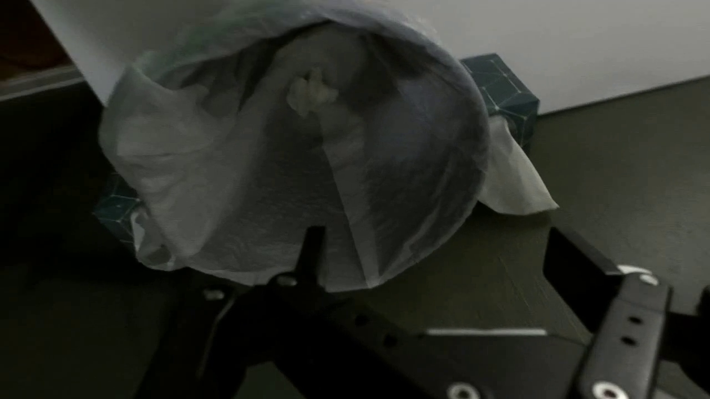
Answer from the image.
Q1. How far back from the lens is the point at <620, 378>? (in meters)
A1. 0.073

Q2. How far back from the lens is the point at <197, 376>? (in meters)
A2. 0.082

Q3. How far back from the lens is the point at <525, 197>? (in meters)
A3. 0.540

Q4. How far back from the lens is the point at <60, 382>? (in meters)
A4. 0.480

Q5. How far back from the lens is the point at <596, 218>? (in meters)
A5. 0.547

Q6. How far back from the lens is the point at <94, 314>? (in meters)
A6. 0.538

